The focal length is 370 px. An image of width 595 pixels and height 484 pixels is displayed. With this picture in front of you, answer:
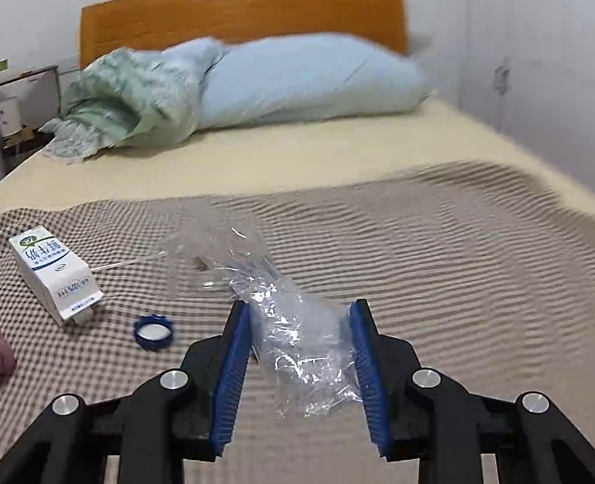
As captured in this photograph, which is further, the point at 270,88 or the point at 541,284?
the point at 270,88

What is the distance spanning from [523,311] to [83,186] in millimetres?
992

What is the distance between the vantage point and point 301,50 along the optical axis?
48.86 inches

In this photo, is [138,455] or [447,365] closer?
[138,455]

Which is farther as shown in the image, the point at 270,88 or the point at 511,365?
the point at 270,88

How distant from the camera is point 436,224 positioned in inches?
25.18

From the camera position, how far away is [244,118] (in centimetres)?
119.0

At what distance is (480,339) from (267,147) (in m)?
0.80

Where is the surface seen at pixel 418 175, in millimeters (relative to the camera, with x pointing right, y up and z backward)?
(277, 150, -800)

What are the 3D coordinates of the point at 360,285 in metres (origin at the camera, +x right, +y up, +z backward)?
(0.089, -0.062, -0.513)

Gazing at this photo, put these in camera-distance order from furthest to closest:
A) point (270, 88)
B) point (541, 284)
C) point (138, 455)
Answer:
point (270, 88) → point (541, 284) → point (138, 455)

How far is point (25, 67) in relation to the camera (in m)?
1.48

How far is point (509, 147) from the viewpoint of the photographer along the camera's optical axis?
993 mm

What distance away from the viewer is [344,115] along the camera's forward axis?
1.27 m

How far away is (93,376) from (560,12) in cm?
182.9

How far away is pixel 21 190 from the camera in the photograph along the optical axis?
0.84 m

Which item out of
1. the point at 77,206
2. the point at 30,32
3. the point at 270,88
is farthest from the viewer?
the point at 30,32

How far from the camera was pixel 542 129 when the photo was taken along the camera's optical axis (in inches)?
52.07

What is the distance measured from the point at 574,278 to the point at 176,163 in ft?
3.16

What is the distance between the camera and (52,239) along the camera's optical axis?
47.7 centimetres

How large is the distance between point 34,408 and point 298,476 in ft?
0.99

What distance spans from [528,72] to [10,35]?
8.972 ft

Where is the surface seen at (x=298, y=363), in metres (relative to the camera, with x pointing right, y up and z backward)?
(0.000, -0.042, -0.124)
